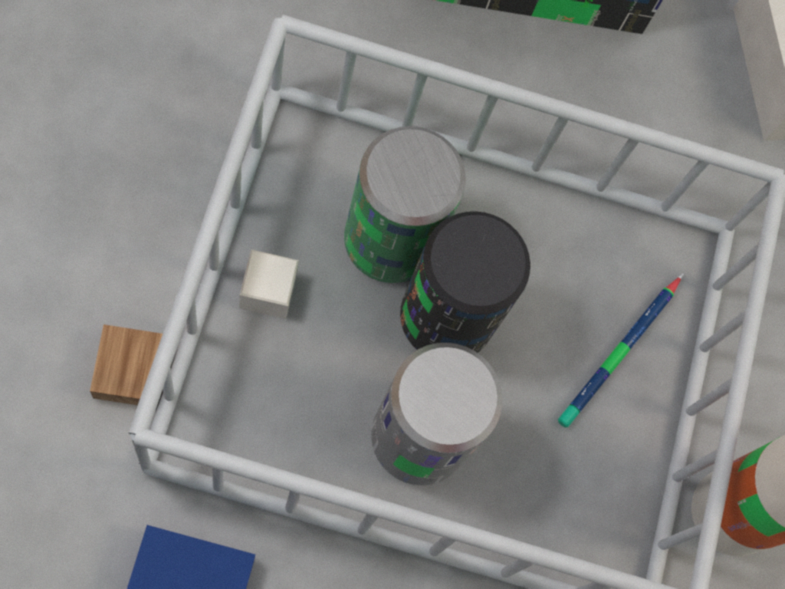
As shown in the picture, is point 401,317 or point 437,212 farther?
point 401,317

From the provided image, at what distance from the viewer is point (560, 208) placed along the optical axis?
95.8 cm

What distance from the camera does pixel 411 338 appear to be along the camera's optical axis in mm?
902

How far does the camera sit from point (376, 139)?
82.6 cm

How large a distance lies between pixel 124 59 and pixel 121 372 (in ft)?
0.773

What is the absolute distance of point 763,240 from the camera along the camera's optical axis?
33.48 inches

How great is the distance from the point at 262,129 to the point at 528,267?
235 millimetres

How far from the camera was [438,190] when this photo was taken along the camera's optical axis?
2.684 feet

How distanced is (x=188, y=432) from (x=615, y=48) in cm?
42.5

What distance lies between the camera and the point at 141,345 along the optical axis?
87.0 cm

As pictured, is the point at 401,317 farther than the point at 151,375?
Yes

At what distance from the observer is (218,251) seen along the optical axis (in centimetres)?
86.8

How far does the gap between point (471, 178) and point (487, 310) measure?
0.181m

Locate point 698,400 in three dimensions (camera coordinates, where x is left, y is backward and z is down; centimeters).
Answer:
(-20.3, -88.8, 7.0)

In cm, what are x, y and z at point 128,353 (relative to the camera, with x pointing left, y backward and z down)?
(17.1, -86.8, 3.8)

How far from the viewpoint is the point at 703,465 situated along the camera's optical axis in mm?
841

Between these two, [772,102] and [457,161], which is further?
[772,102]
